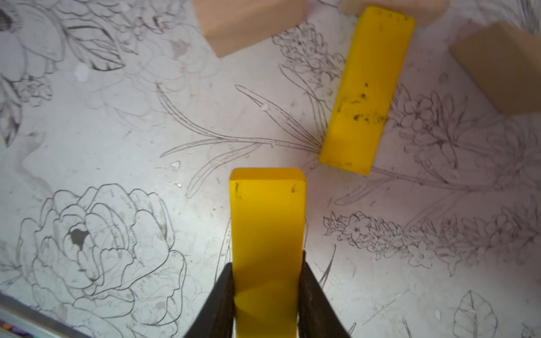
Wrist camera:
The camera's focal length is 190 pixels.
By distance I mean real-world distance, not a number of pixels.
Straight-line distance, point column 239, row 40 to point column 67, row 248: 19 centimetres.
Point column 439, row 103 is at a depth of 13 centimetres.
The distance between the lens and point column 239, row 40 is 12 centimetres.
Point column 439, row 103 and point column 142, row 144 sit about 21 centimetres from each other.
Going straight from point column 459, row 282 to point column 339, row 186 covers 12 centimetres.
From where the picture was taken, point column 421, row 317 is about 15 centimetres away.
